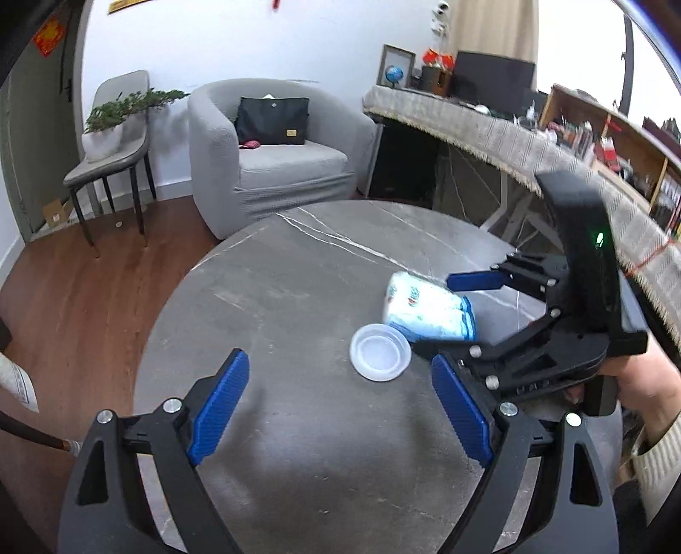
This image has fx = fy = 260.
(1) What depth would a depth sensor at the camera report for the point at (184, 305) (cm)? No need to be exact. Answer in JSON.
Solution: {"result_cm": 17}
(2) Now find how far the point at (447, 306) is from the point at (184, 305). [cm] No need to be exact. Answer in JSON.
Solution: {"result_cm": 20}
(3) What's the camera's distance to the point at (496, 417) (cm)? No need to be exact. Answer in JSON.
Solution: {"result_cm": 7}
